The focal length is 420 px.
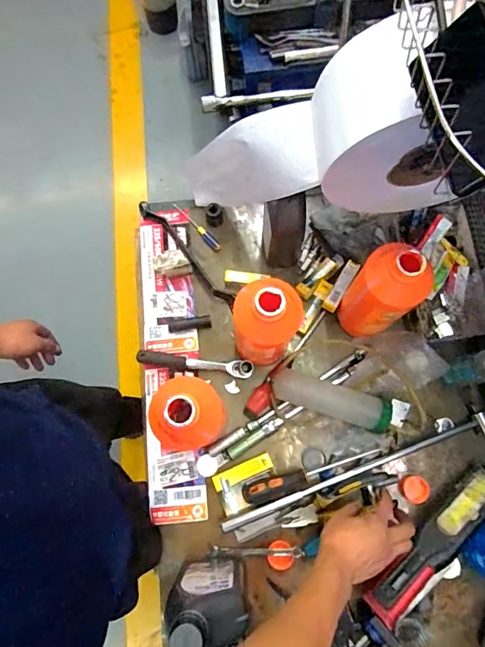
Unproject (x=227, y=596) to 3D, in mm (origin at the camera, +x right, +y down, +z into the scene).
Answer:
(-19, 347, 537)

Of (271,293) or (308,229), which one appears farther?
(308,229)

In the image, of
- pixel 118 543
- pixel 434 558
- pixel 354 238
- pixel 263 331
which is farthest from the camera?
pixel 354 238

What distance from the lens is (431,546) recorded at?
0.642 metres

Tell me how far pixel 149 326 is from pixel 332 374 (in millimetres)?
350

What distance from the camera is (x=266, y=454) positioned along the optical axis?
713mm

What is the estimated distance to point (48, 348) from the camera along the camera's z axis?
0.744 meters

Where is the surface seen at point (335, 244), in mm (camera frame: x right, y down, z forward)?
(175, -149, 800)

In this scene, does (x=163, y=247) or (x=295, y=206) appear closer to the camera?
(x=295, y=206)

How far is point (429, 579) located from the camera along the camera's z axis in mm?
631

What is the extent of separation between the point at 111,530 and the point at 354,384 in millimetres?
439

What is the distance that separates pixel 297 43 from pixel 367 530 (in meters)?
0.813

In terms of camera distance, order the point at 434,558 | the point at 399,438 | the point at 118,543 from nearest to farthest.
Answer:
the point at 118,543 < the point at 434,558 < the point at 399,438

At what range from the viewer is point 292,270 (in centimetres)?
81.0

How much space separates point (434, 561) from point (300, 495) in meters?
0.212

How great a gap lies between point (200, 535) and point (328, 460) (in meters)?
0.247

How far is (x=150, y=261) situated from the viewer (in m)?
0.810

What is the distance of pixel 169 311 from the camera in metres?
0.797

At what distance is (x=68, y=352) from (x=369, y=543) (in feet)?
5.685

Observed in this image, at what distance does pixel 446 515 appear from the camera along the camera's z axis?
662 millimetres

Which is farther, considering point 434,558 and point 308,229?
point 308,229

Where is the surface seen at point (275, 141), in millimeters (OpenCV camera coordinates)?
(46, -253, 586)

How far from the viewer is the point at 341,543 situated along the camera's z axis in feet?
1.867
